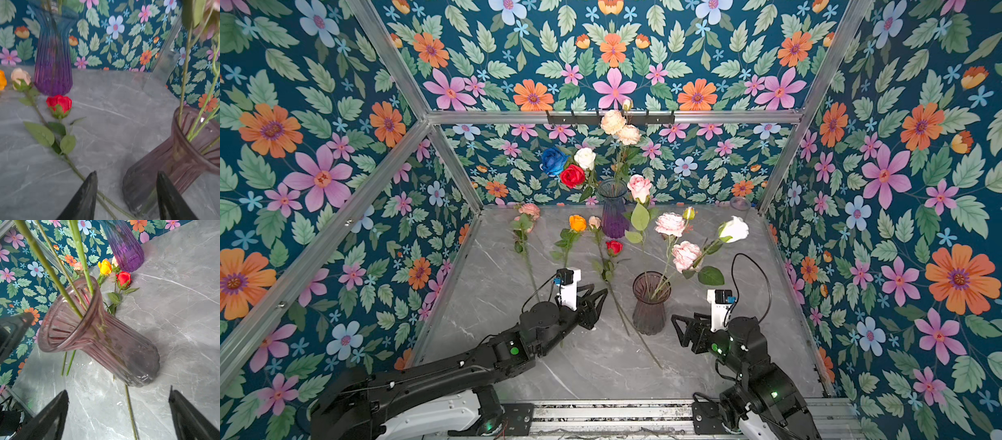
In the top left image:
**In this picture, the cream bud at pixel (20, 77) is left of the gripper or right?**
left

**Estimate depth: the cream bud at pixel (20, 77). Measure in cm. Just the number.**
36.3

